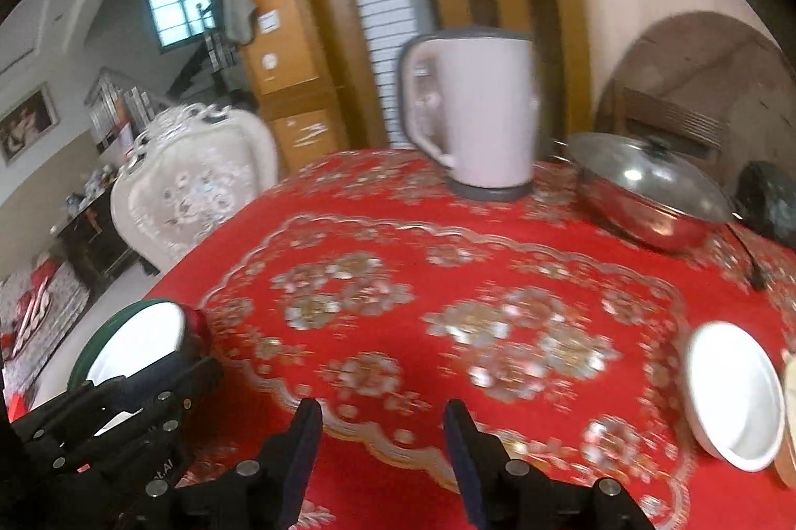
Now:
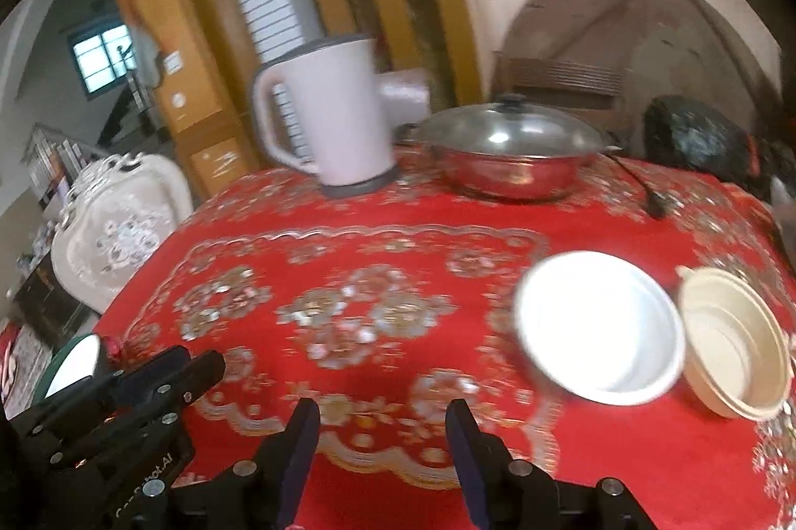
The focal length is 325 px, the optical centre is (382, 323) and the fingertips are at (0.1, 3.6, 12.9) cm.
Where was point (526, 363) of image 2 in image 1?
[674, 420]
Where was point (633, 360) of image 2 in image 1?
[742, 430]
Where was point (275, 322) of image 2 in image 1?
[424, 331]
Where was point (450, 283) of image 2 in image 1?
[608, 325]
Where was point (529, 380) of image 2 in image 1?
[676, 436]
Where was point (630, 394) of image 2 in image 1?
[747, 461]
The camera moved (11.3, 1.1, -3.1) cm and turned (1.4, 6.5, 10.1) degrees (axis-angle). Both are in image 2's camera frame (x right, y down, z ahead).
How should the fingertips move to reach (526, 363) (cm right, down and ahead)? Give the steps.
Same point in image 1: (674, 420)
Lens distortion: too large to triangulate
Estimated depth ~ 22.5 cm
Right of the camera ~ 10.7 cm
Down from the camera ~ 3.0 cm
Offset = (right, down, depth) - fingertips = (10.7, 3.0, 22.5) - (0.1, 3.6, 12.9) = (10.6, -0.6, 9.6) cm
Between the fingers? no
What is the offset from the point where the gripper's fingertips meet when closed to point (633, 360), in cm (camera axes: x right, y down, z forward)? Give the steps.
Same point in image 1: (742, 430)
Lens distortion: too large to triangulate
Estimated depth ~ 19.2 cm
Right of the camera ~ 19.1 cm
Down from the camera ~ 2.8 cm
Offset = (right, down, depth) - fingertips = (19.1, 2.8, 19.2) - (0.1, 3.6, 12.9) = (19.0, -0.8, 6.3) cm
Between the fingers? no
